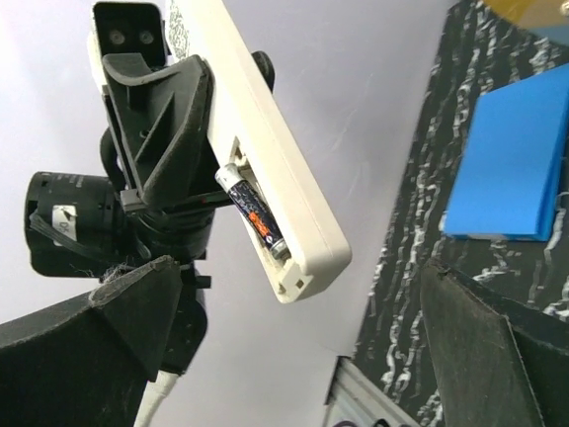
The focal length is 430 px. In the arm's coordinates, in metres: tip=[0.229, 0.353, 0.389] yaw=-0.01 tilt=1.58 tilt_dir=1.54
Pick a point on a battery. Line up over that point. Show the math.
Battery: pixel (252, 208)
Where the gripper would land: (296, 268)
Error right in the picture ≈ -0.002 m
Error up in the picture ≈ 0.023 m
Picture right, in the arm's axes = (cos(yaw), sin(yaw)) = (cos(-0.01), sin(-0.01)) = (1.000, -0.010)
Picture up, in the arm's axes = (-sin(yaw), cos(yaw)) = (0.010, 1.000)
Move = error right × picture right + error up × picture up = -0.002 × (1.000, -0.010) + 0.023 × (0.010, 1.000) = (-0.002, 0.023) m
Goal = tip + move = (0.229, 0.353) + (-0.002, 0.023) = (0.227, 0.376) m
Distance to move = √((-0.002)² + 0.023²) = 0.023 m
Lined up before the move (within 0.02 m)? 0.023 ≥ 0.02, so no
